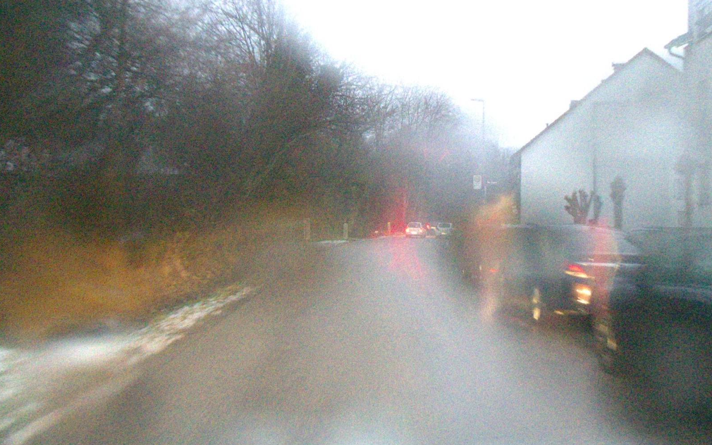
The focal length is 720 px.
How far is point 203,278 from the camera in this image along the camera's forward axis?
19.0 metres

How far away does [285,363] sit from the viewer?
738cm

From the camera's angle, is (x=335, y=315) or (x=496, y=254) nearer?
(x=335, y=315)

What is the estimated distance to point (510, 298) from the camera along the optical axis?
44.0ft

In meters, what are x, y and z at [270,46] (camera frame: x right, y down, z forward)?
(-2.63, -5.16, 22.18)

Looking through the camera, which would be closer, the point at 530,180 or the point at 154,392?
the point at 154,392

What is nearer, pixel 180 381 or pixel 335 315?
pixel 180 381

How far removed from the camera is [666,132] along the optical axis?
38.5 m

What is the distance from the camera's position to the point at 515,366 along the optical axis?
748 centimetres

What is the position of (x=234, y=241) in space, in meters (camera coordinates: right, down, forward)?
(-4.61, 0.67, 27.58)

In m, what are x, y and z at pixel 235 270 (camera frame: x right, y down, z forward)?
(-4.05, 1.54, 24.53)

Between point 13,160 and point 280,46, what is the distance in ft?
44.3

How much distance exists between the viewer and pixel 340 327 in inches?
386

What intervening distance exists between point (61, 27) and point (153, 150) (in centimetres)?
384

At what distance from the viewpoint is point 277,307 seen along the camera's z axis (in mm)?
11856

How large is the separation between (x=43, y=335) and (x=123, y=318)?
300 cm

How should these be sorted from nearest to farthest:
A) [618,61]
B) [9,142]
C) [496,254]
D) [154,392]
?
[154,392] < [9,142] < [496,254] < [618,61]

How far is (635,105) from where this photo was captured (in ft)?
128

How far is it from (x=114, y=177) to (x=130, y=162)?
166 cm

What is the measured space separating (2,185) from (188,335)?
2878 millimetres

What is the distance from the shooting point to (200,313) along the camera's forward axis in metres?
11.2

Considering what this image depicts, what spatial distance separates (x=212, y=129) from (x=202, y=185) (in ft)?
5.40

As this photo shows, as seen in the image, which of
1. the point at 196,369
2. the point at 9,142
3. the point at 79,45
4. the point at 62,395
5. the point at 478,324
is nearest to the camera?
the point at 62,395
